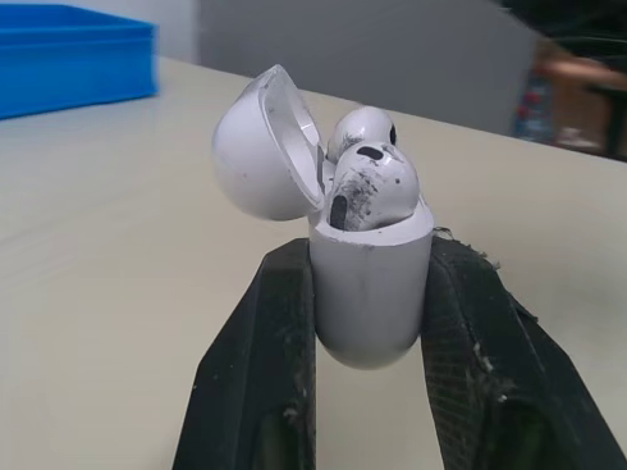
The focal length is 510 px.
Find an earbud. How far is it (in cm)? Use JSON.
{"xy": [376, 187], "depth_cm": 7.5}
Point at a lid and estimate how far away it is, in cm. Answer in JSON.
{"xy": [268, 154], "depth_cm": 7.3}
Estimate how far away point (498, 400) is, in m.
0.058
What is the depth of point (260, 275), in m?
0.077
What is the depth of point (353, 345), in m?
0.081
